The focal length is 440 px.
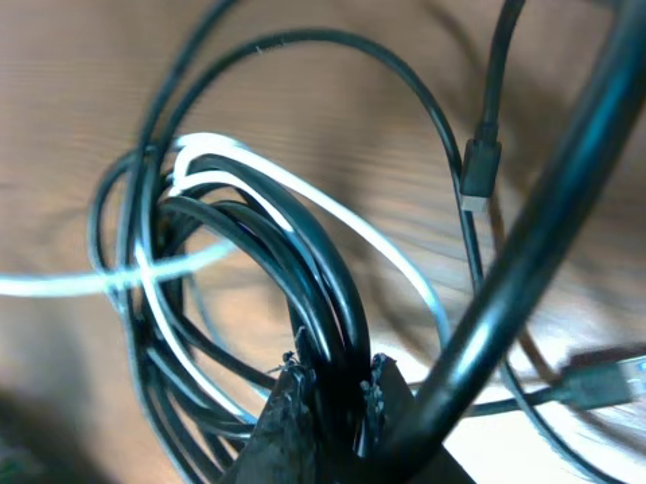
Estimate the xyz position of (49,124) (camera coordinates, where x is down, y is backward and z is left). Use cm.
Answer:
(-10.1, -37.5, 23.6)

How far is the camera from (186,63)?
268 millimetres

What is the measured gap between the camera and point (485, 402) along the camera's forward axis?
16.7 cm

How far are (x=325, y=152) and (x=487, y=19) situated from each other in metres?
0.09

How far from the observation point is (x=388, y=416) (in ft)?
0.23

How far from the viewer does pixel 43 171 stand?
1.245ft

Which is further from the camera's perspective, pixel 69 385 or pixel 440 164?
pixel 69 385

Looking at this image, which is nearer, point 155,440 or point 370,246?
point 370,246

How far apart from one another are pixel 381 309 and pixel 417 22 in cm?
12.5

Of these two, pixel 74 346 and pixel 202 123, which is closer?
pixel 202 123

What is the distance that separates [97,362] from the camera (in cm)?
32.6

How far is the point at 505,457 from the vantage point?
0.16m

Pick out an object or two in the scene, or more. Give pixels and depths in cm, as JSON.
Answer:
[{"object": "silver USB plug", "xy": [614, 374], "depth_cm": 14.3}, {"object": "small black plug", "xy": [478, 160], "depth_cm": 16.2}]

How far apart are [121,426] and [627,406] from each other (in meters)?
0.30

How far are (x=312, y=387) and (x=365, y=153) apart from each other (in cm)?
13.0

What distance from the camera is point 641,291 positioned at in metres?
0.14

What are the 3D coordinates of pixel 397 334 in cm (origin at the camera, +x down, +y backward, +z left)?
(4.0, -18.8, -3.2)

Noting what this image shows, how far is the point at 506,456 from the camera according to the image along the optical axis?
0.16 m
